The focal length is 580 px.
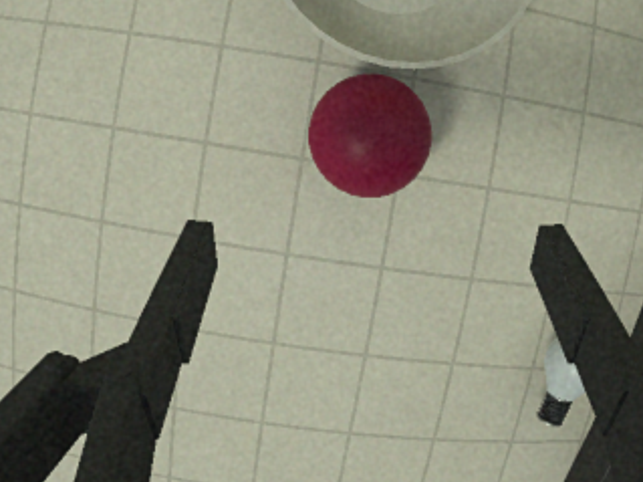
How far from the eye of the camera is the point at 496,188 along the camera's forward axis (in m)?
0.29

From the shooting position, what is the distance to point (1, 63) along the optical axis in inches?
10.62

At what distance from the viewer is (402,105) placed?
0.23 m

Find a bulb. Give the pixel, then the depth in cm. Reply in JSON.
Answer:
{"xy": [559, 386], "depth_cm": 29.1}

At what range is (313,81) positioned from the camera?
0.28 metres

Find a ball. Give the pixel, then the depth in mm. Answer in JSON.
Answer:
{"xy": [369, 136], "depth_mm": 230}

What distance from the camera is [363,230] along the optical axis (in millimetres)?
296

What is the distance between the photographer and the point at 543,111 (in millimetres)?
288

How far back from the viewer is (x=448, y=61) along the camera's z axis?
0.802ft
